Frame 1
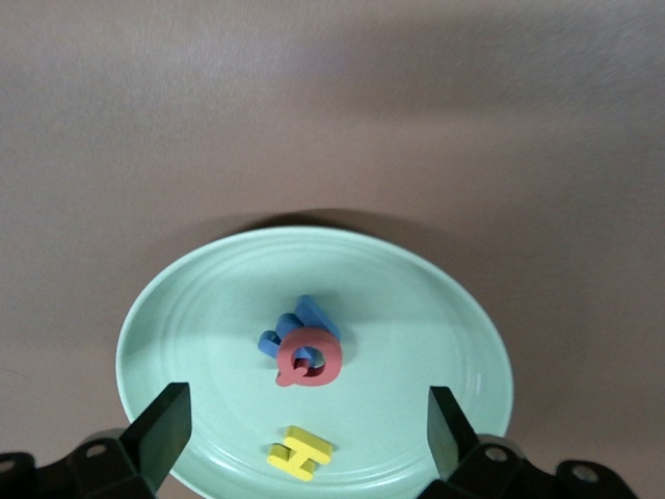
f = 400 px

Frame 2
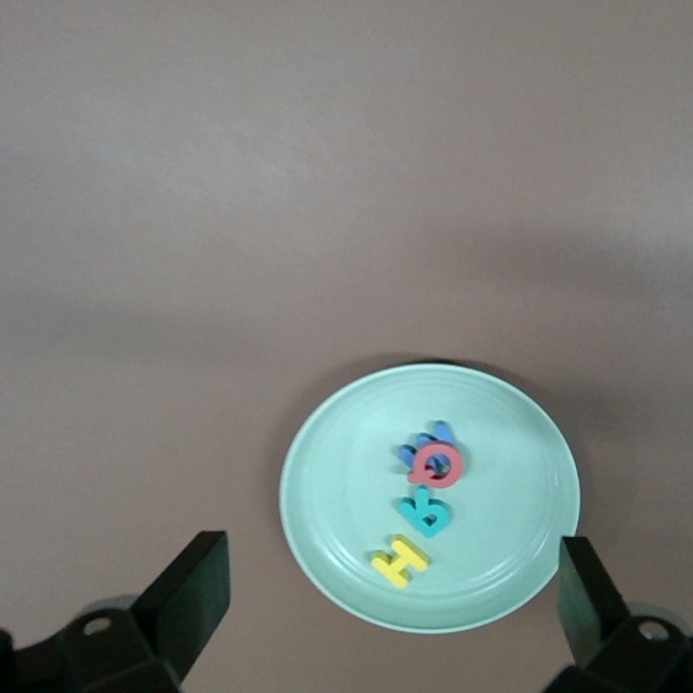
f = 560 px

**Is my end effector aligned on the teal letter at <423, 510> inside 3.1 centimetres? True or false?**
false

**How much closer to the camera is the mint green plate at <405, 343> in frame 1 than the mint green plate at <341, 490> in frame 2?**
18.1 centimetres

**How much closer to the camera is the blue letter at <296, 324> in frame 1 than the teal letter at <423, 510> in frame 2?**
18.9 centimetres

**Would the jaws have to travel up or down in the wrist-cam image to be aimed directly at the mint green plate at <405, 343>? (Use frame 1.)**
up

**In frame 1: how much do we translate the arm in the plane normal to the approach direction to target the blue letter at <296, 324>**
0.9 centimetres to the left; 2.3 centimetres up

